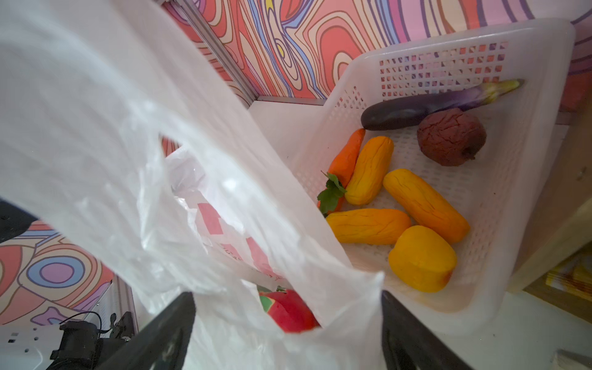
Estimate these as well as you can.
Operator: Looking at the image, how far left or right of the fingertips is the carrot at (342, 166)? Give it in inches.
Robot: About 3.8 inches right, I think.
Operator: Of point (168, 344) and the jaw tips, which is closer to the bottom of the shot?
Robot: Point (168, 344) is closer to the bottom edge than the jaw tips.
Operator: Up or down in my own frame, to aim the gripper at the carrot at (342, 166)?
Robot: To aim directly at the carrot at (342, 166), the end effector must shift, in its own frame, down.
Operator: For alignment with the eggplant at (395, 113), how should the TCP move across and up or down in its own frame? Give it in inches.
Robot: Move the gripper 7.8 inches right and 1.1 inches up.
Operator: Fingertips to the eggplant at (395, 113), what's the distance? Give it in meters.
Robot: Around 0.368 meters, I'd say.
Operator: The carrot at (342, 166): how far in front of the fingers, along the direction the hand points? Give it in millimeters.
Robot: 250 millimeters forward.
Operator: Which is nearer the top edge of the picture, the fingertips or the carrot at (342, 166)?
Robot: The carrot at (342, 166) is closer to the top edge than the fingertips.
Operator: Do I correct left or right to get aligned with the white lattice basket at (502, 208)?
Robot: That's right.
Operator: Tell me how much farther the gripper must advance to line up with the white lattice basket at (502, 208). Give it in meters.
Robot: 0.095 meters from the fingertips.
